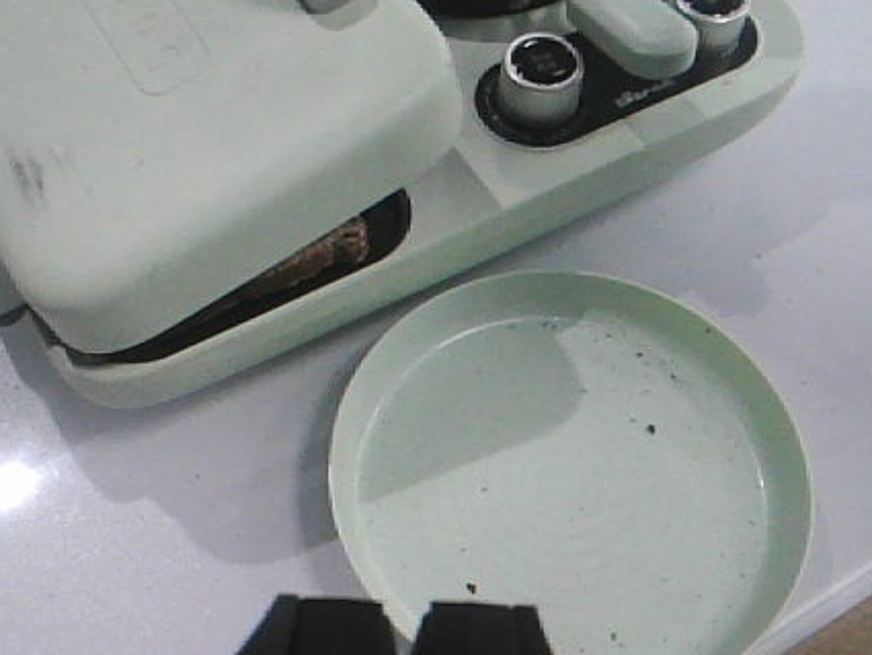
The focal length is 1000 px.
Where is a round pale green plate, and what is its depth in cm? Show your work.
Pixel: (559, 444)
Endpoints: (345, 393), (799, 566)
Apparent span = √((799 − 345)² + (566 − 393)²) = 486 px
Real span ≈ 18.4 cm
Depth = focal length × real span / apparent span = 1000 × 18.4 / 486 = 37.9 cm
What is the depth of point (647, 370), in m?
0.423
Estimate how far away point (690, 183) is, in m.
0.475
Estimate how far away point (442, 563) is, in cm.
38.3
